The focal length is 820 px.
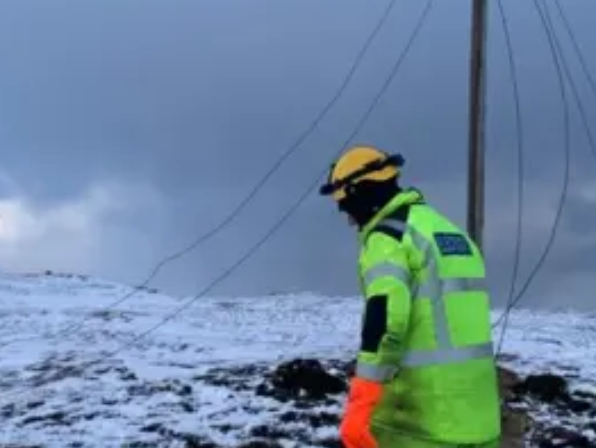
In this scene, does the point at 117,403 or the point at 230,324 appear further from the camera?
the point at 230,324

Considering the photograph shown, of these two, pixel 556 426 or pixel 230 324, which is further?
pixel 230 324

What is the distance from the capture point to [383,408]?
5219mm

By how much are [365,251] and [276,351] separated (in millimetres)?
16151

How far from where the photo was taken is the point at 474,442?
4.94 metres

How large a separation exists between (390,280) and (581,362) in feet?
54.1

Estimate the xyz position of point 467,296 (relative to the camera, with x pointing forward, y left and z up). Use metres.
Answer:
(5.15, -1.02, -0.45)

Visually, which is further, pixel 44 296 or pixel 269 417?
pixel 44 296

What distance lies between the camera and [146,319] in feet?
93.1

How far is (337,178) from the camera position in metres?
5.33

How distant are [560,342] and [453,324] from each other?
74.3 ft

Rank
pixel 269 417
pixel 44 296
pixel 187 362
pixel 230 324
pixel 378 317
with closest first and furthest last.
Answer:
1. pixel 378 317
2. pixel 269 417
3. pixel 187 362
4. pixel 230 324
5. pixel 44 296

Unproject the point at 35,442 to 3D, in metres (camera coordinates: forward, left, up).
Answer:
(9.67, 3.20, -2.67)

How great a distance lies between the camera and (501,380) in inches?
459

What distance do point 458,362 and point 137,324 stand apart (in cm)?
2280

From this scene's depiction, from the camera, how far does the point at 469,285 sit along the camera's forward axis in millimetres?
5193

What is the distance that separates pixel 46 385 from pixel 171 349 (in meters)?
6.11

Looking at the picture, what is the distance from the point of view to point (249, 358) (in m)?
19.0

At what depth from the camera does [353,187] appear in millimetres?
5300

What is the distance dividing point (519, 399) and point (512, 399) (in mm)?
144

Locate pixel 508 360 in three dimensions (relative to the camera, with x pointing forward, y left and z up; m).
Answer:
(20.24, -4.97, -3.29)

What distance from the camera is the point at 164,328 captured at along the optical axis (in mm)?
25735

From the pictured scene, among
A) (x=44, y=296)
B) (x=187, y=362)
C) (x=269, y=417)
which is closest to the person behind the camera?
(x=269, y=417)
